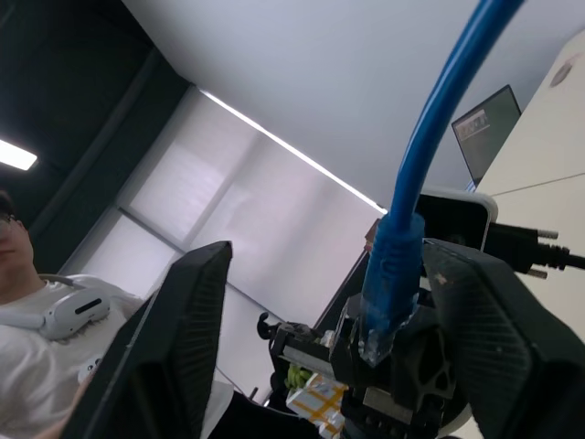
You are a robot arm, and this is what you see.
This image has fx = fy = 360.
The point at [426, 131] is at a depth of 72 millimeters.
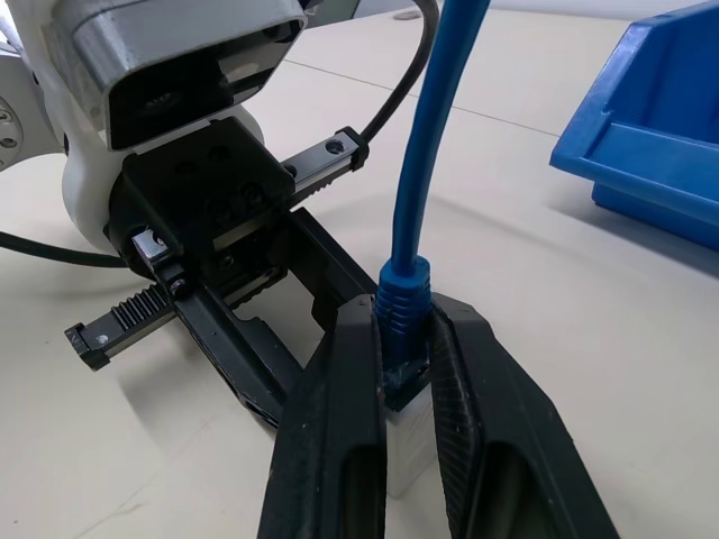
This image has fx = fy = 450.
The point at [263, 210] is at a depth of 121 millimeters.
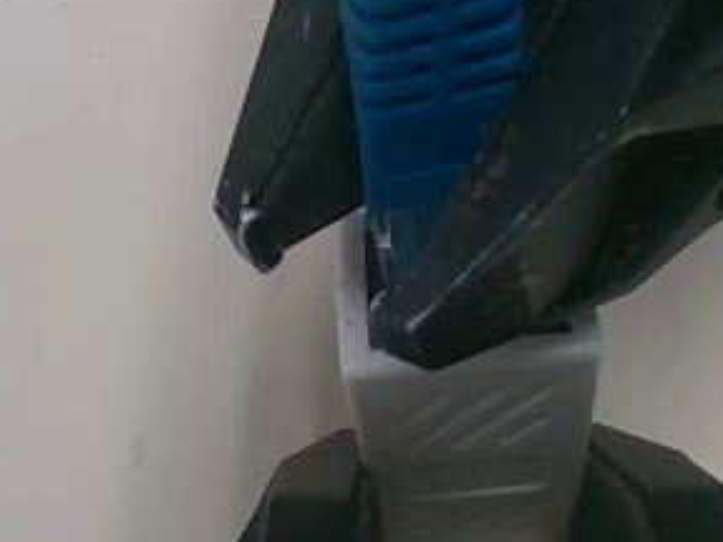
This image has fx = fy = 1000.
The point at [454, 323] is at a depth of 70 millimeters.
